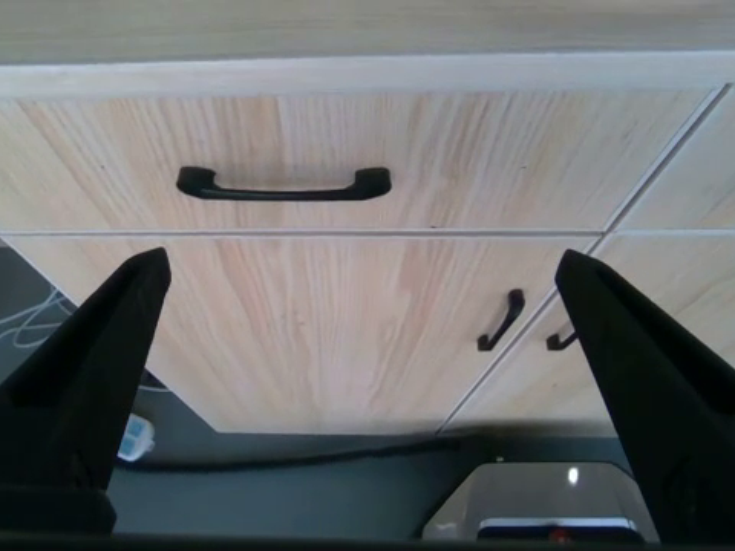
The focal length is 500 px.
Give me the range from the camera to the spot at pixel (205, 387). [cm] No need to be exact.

Depth: 67 centimetres.

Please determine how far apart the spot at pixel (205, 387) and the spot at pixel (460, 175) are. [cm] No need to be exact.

Just about 50 centimetres.

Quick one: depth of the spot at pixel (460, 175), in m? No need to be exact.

Around 0.31 metres.

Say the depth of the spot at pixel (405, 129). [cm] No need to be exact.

It's 27 centimetres away.

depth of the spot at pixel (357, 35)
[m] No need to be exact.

It's roughly 0.24 metres from the lens.

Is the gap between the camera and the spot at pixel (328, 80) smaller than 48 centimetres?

yep

